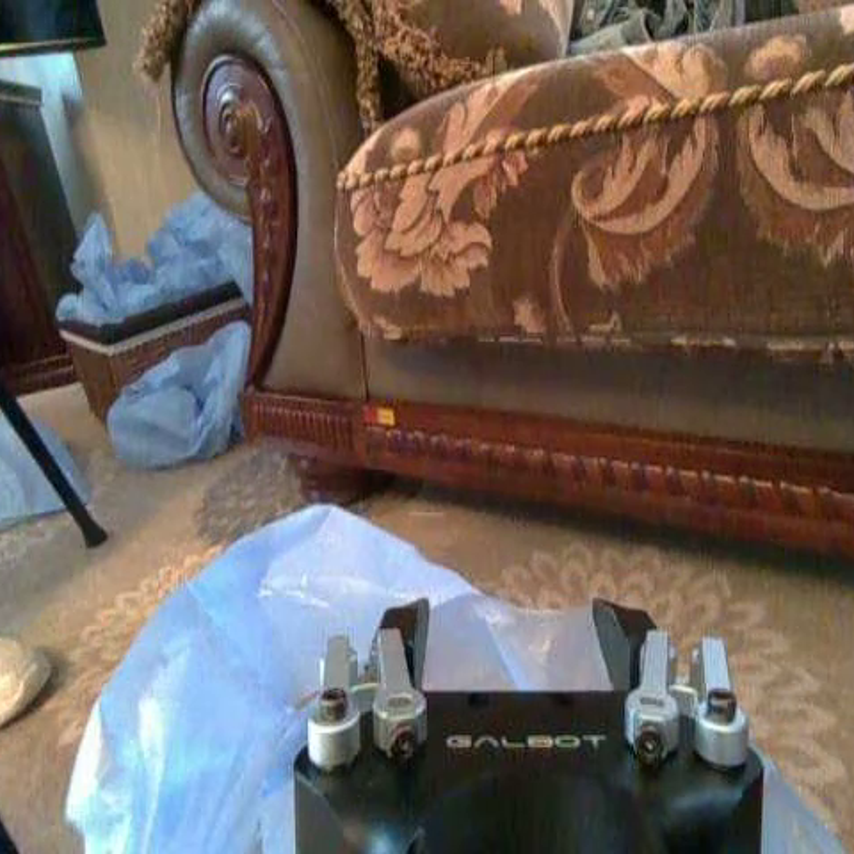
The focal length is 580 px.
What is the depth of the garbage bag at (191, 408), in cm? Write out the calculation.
Physical size ~ 21.4 cm
Opposite edges: (166, 357), (214, 454)
Size in the image = sqrt((214 - 166)**2 + (454 - 357)**2) = 108 px
Depth = focal length * physical size / size in the image = 580 * 21.4 / 108 = 114.9 cm
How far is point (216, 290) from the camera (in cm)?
137.3
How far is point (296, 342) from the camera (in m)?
0.88
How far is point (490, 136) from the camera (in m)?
0.61
